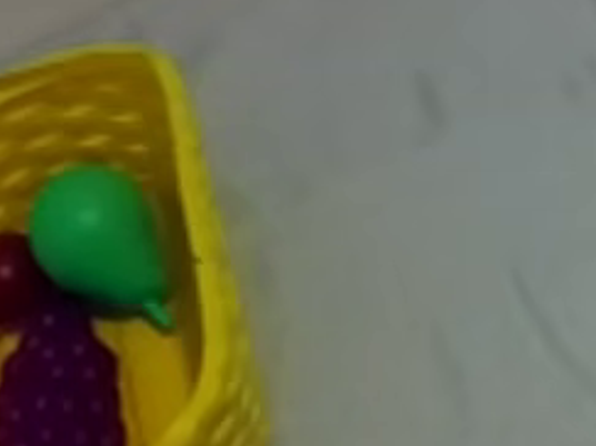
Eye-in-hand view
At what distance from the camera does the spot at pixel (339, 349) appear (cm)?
47.8 centimeters
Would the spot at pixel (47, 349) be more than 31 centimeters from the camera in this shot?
yep
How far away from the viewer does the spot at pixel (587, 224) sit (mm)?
457 millimeters
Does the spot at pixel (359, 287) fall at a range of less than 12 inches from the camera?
nope
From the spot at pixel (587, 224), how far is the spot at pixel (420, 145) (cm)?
10.7 centimeters
